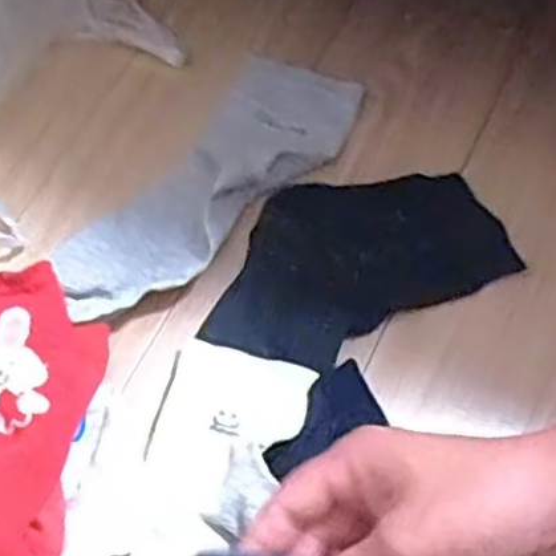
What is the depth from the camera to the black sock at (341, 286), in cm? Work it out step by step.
Opposite edges: (196, 336), (474, 195)
Physical span across the view ≈ 19.8 cm
Span in pixels = sqrt((474 - 196)^2 + (336 - 195)^2) = 312 px
Focal length ≈ 860 px
Distance from the camera = focal length * physical span / span in pixels = 860 * 19.8 / 312 = 54.6 cm
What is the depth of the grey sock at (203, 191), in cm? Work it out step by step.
Opposite edges: (75, 321), (329, 77)
Physical span across the view ≈ 22.8 cm
Span in pixels = sqrt((329 - 75)^2 + (321 - 77)^2) = 352 px
Distance from the camera = focal length * physical span / span in pixels = 860 * 22.8 / 352 = 55.7 cm
